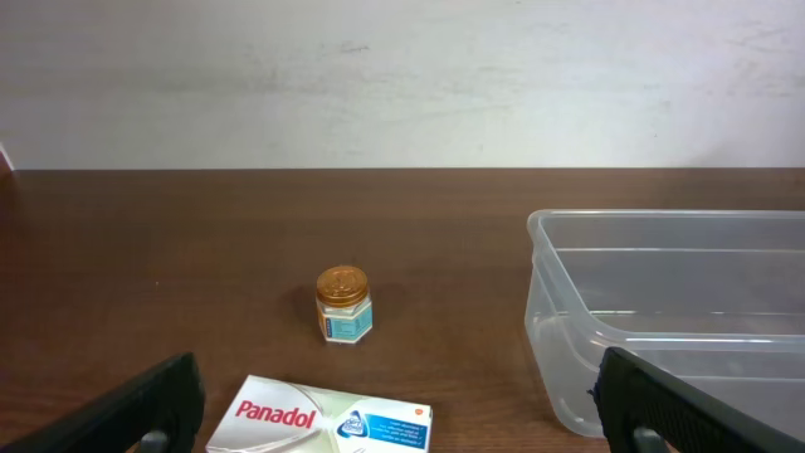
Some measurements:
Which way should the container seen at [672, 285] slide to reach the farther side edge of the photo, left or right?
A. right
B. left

B.

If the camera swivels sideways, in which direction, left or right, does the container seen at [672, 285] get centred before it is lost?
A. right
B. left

A.

